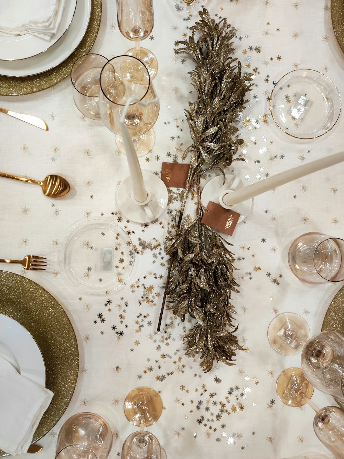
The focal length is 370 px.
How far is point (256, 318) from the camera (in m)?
0.79
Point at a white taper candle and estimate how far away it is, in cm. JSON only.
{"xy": [133, 155], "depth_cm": 50.4}
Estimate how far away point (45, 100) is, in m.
0.75
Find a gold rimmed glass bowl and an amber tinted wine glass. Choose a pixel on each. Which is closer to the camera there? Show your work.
Gold rimmed glass bowl: at (305, 103), depth ≈ 77.9 cm
Amber tinted wine glass: at (117, 96), depth ≈ 65.0 cm
Comparison: 65.0 < 77.9
Closer: amber tinted wine glass
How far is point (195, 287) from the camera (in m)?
0.73
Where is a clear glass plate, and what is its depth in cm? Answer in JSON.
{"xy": [96, 256], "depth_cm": 76.5}
